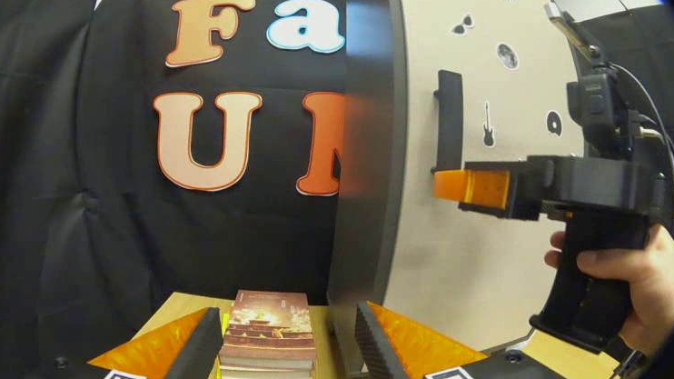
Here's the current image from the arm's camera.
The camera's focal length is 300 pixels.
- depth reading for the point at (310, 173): 764mm
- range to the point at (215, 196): 749mm
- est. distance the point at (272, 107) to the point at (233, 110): 109mm
